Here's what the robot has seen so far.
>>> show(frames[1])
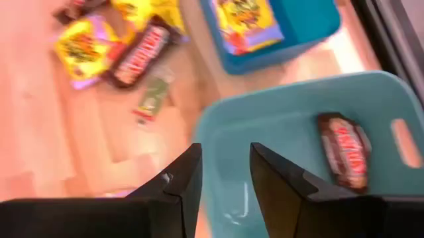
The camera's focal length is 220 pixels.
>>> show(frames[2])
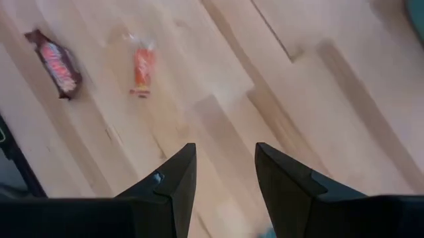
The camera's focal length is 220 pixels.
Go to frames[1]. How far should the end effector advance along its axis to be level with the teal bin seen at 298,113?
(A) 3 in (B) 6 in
B
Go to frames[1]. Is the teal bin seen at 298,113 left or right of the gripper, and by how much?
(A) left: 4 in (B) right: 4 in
B
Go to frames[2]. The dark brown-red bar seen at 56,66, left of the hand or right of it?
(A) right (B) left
B
